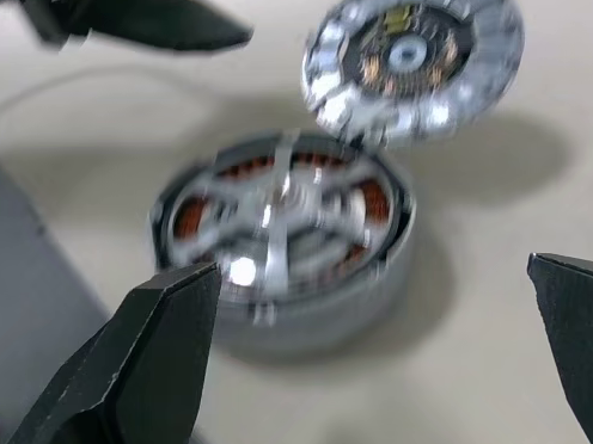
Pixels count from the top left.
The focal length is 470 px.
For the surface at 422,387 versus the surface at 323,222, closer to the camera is the surface at 422,387.
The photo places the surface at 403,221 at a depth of 15.0 centimeters.
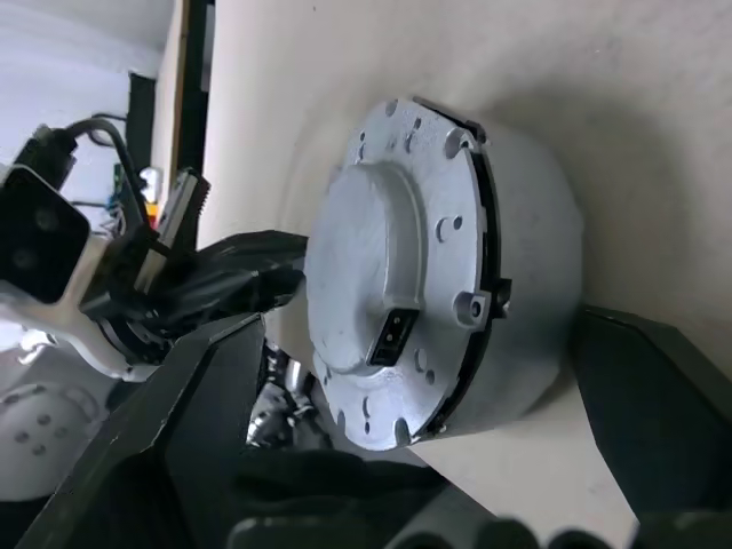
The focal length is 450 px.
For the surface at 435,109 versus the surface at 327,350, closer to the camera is the surface at 435,109.
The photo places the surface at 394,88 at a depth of 17.5 centimeters.
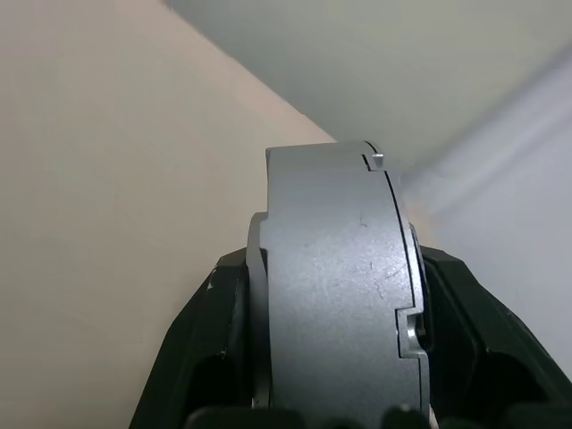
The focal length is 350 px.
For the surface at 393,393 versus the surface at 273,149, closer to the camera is the surface at 393,393.
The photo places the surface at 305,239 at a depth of 7.6 centimeters.
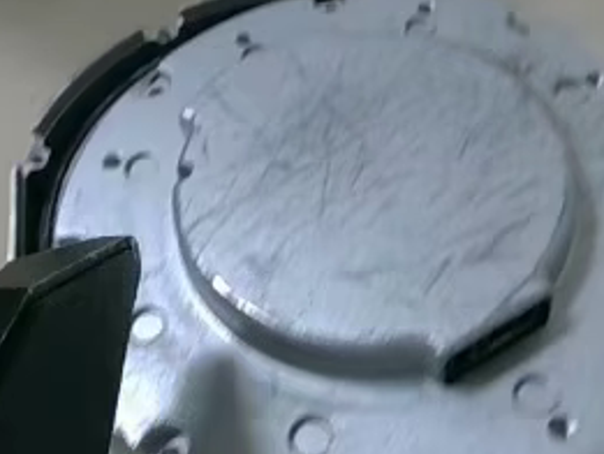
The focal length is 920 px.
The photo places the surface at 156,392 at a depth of 11.5 centimeters.
